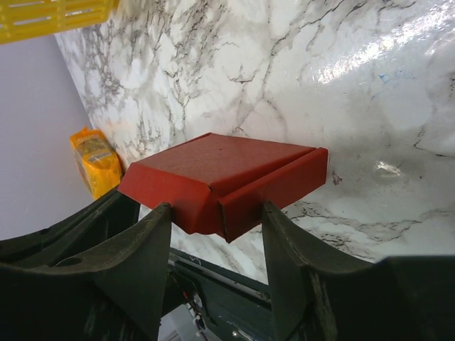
**Question:** If the jaws kept going straight ahead, would they pass within 1 centimeter of the red paper box at (217, 179)? Answer yes or no.
**Answer:** no

